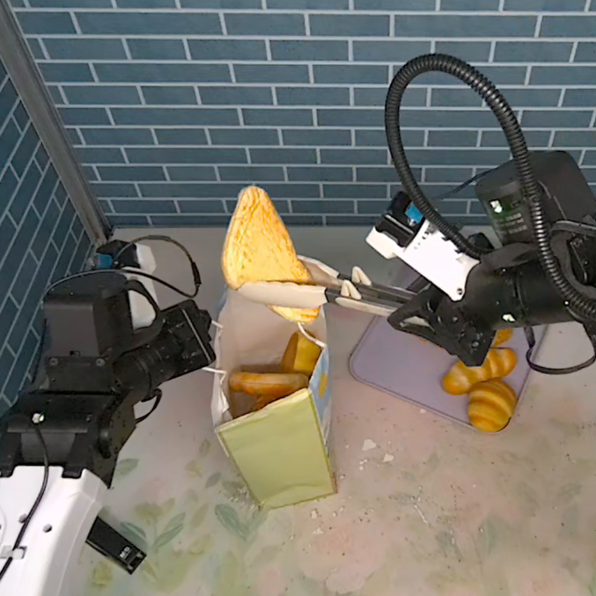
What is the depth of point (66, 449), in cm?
47.1
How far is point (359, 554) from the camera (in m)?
0.859
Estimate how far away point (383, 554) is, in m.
0.859
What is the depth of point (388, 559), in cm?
85.5
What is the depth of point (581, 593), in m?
0.827
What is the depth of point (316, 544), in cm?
86.4
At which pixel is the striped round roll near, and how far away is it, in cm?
(491, 403), 95.1 cm
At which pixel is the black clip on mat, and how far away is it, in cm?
(104, 538), 84.1 cm
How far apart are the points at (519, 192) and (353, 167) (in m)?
0.783
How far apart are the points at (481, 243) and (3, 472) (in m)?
0.407
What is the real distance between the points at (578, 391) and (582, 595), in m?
0.306
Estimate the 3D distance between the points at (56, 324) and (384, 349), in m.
0.612
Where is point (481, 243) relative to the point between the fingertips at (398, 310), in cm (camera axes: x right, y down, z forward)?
7.1, -6.0, -5.8
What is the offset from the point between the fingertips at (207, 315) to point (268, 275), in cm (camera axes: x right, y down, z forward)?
8.6, -4.4, -9.2
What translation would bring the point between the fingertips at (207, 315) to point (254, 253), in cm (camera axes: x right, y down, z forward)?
7.5, -6.5, -10.3
